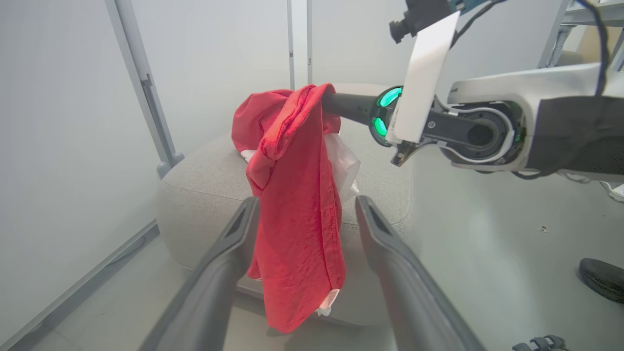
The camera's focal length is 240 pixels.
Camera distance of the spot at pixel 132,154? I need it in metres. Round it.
0.69 meters
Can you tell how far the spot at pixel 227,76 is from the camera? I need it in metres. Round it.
1.02 meters
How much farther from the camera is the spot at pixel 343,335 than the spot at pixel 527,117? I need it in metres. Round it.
0.41 meters
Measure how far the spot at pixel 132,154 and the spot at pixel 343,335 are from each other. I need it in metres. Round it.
0.77 meters
